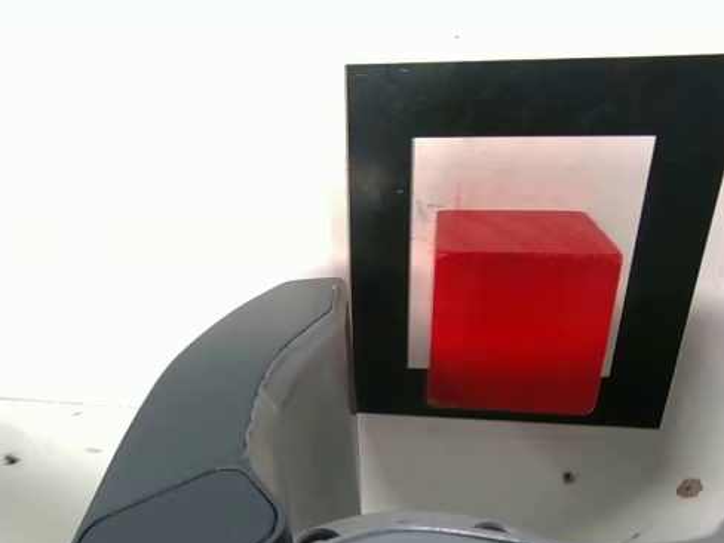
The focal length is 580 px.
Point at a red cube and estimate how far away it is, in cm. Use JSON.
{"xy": [524, 278], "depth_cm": 13.2}
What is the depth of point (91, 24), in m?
0.155
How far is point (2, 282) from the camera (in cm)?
19.5
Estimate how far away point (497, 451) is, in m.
0.195
